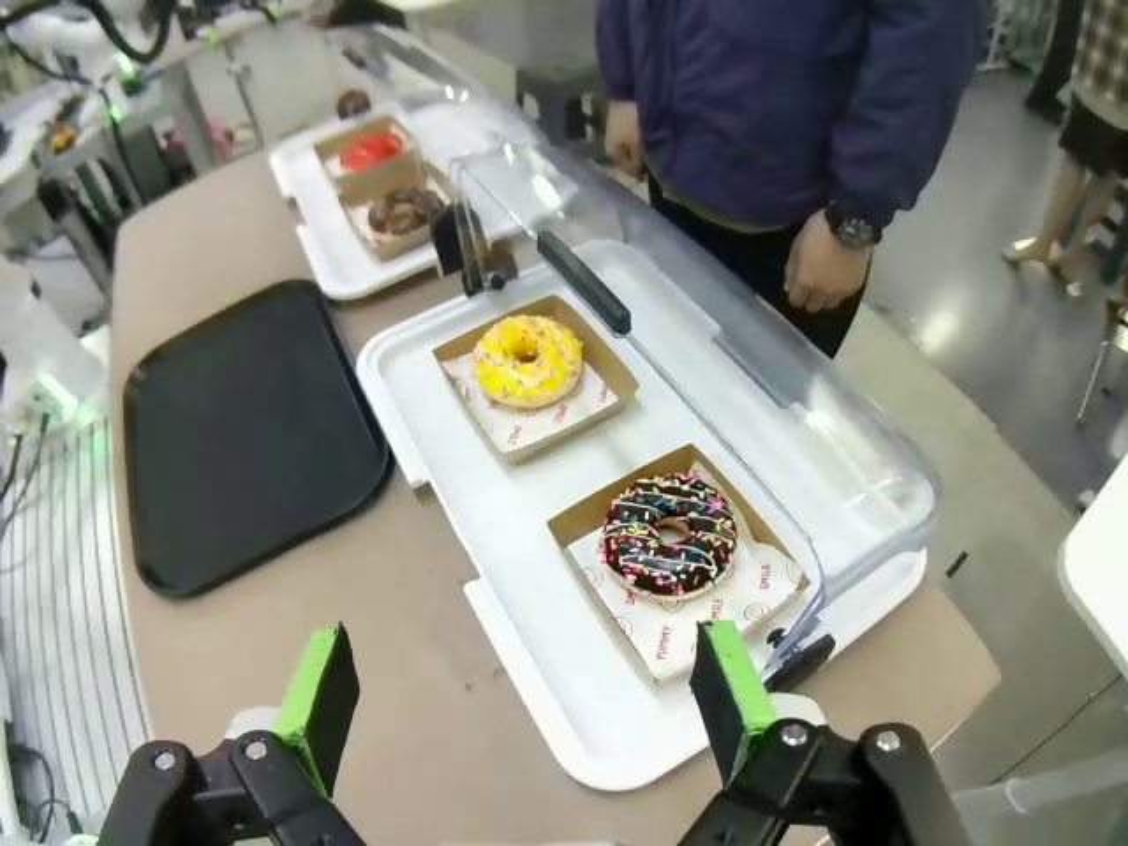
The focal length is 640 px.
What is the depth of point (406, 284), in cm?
67.4
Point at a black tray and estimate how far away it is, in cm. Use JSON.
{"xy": [256, 448], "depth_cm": 55.3}
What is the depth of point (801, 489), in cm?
29.5
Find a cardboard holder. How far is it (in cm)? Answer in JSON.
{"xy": [550, 307], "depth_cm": 59.4}
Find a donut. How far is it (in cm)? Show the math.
Position in the image: (682, 568)
Opposite edges: (601, 535), (735, 535)
Apparent span = 735 - 601 = 134 px
Actual span ~ 9.3 cm
Distance from the camera = focal length * actual span / apparent span = 640 * 9.3 / 134 = 44.4 cm
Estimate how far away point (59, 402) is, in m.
0.78
